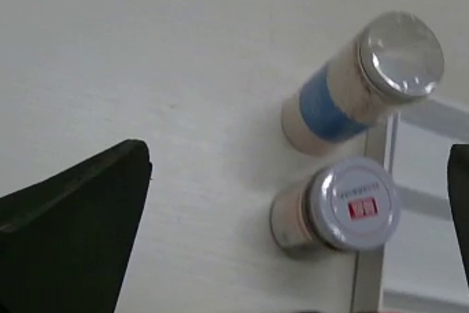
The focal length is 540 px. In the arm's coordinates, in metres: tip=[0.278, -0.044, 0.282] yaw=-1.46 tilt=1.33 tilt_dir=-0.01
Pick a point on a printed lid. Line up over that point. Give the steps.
Printed lid: at (354, 195)
Where the gripper would land: (142, 262)
Error right in the picture ≈ 0.114 m
Error up in the picture ≈ 0.038 m
Picture right, in the arm's axes = (cos(yaw), sin(yaw)) = (cos(-1.46), sin(-1.46)) = (0.111, -0.994)
Picture up, in the arm's axes = (-sin(yaw), cos(yaw)) = (0.994, 0.111)
Move = error right × picture right + error up × picture up = 0.114 × (0.111, -0.994) + 0.038 × (0.994, 0.111) = (0.050, -0.109) m
Target = tip + move = (0.278, -0.044) + (0.050, -0.109) = (0.328, -0.153) m
Distance to move = √(0.050² + (-0.109)²) = 0.120 m
Lined up before the move (within 0.02 m)? 0.120 ≥ 0.02, so no
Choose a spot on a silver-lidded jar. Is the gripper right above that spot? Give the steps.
Silver-lidded jar: at (387, 69)
Where the gripper would land: (142, 262)
Error right in the picture ≈ 0.107 m
Error up in the picture ≈ 0.103 m
Picture right, in the arm's axes = (cos(yaw), sin(yaw)) = (cos(-1.46), sin(-1.46)) = (0.111, -0.994)
Picture up, in the arm's axes = (-sin(yaw), cos(yaw)) = (0.994, 0.111)
Move = error right × picture right + error up × picture up = 0.107 × (0.111, -0.994) + 0.103 × (0.994, 0.111) = (0.114, -0.095) m
Target = tip + move = (0.278, -0.044) + (0.114, -0.095) = (0.392, -0.139) m
Distance to move = √(0.114² + (-0.095)²) = 0.148 m
Lined up (within 0.02 m)? 0.148 ≥ 0.02, so no
